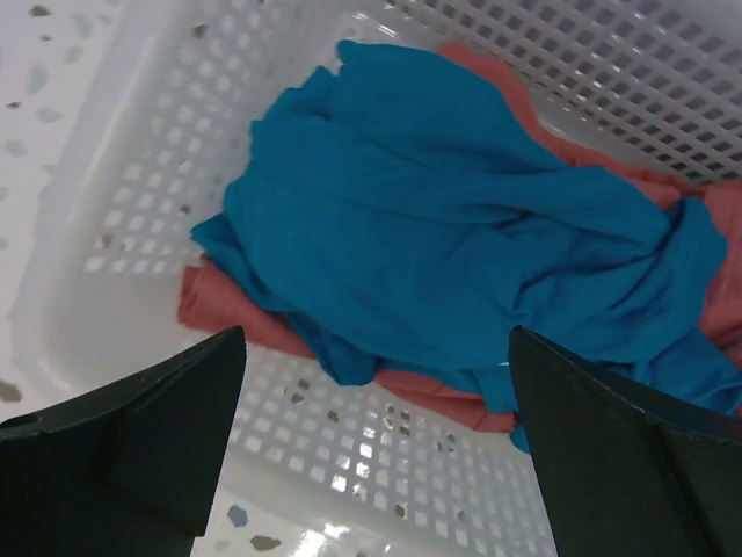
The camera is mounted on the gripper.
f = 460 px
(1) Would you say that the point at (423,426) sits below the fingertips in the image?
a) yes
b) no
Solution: a
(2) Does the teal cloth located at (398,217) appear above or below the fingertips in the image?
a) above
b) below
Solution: a
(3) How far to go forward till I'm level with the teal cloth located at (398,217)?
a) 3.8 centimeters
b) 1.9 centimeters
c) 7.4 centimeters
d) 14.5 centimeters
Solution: c
